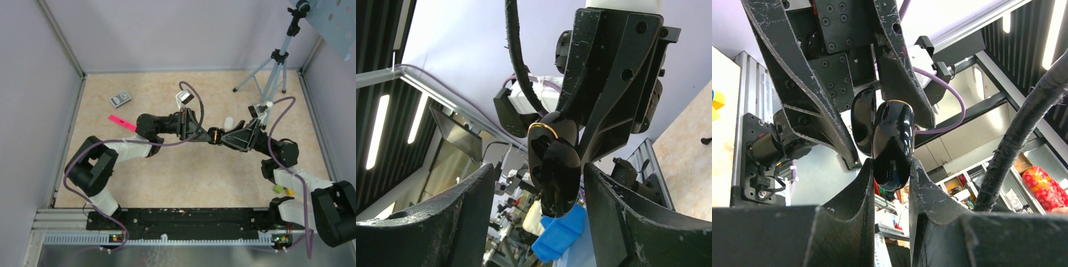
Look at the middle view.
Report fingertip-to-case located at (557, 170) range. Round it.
Estimated at 0.03 m.
